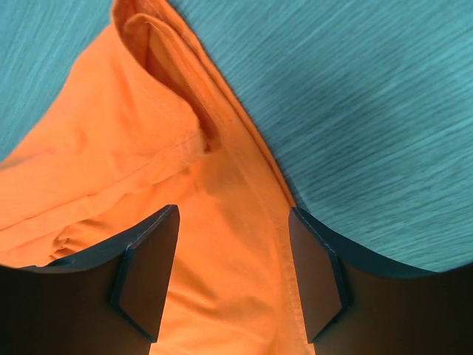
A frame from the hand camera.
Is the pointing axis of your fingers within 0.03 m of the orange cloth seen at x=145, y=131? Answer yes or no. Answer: No.
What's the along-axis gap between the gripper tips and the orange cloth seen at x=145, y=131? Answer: Roughly 0.056 m.
